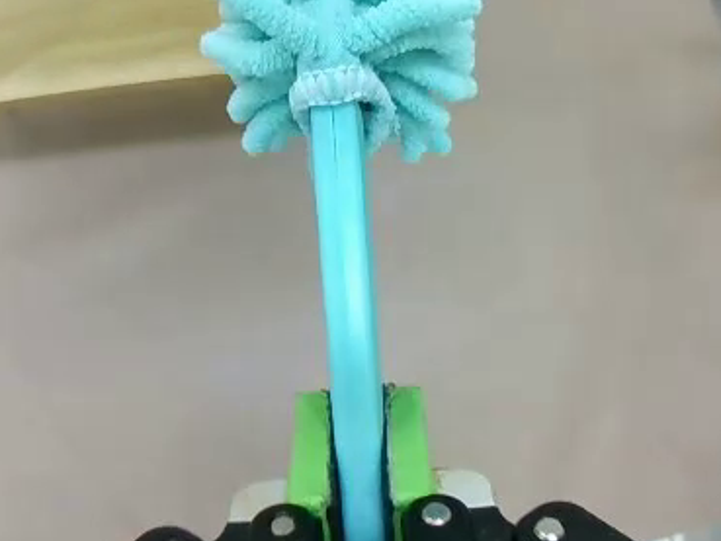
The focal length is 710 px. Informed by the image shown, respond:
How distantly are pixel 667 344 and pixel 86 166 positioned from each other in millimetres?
544

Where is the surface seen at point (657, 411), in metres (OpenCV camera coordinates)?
(0.273, 0.131, 0.606)

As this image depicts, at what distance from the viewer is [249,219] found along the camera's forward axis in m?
0.585

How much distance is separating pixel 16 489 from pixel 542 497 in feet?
1.472

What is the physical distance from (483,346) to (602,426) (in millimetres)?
134

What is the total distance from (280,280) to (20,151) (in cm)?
25.9

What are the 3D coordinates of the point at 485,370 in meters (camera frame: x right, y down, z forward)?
(0.106, 0.085, 0.592)

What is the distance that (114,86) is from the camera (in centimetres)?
42.5

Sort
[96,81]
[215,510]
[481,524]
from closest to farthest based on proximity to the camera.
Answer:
1. [481,524]
2. [96,81]
3. [215,510]

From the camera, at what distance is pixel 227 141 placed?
0.590 meters

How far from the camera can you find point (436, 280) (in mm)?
596

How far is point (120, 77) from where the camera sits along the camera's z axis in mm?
425

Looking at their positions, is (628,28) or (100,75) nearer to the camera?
(100,75)

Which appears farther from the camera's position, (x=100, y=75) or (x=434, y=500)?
(x=100, y=75)

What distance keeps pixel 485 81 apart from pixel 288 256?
0.241m

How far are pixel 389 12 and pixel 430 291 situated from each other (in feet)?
1.588

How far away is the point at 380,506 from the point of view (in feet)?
0.415

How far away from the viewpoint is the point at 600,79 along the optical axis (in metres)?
0.639

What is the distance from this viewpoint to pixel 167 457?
0.552 meters

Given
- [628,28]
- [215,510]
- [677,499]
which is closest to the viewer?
[215,510]

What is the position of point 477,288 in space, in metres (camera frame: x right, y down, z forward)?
(0.100, 0.015, 0.600)

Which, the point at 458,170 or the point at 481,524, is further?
the point at 458,170

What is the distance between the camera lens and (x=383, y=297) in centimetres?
58.9
